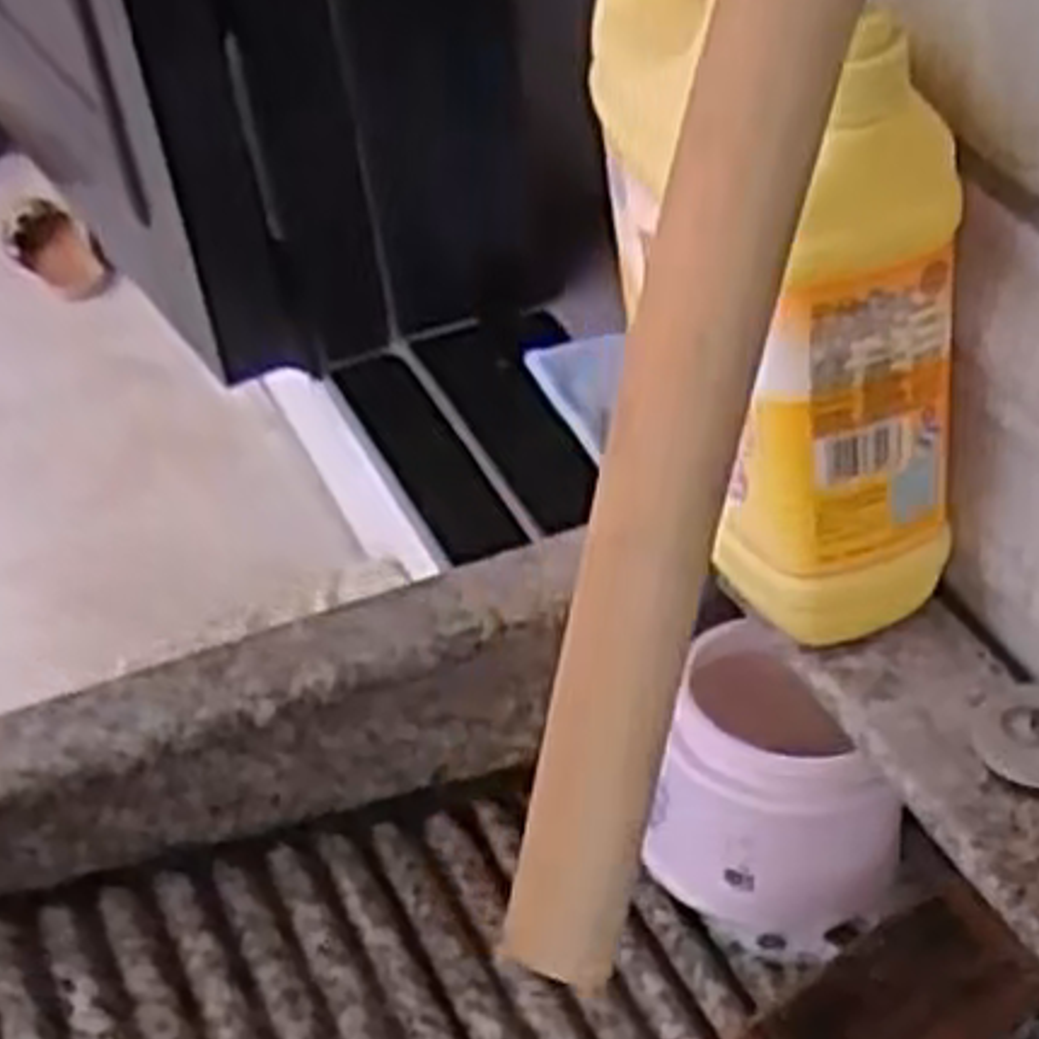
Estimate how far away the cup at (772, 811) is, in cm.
62.6
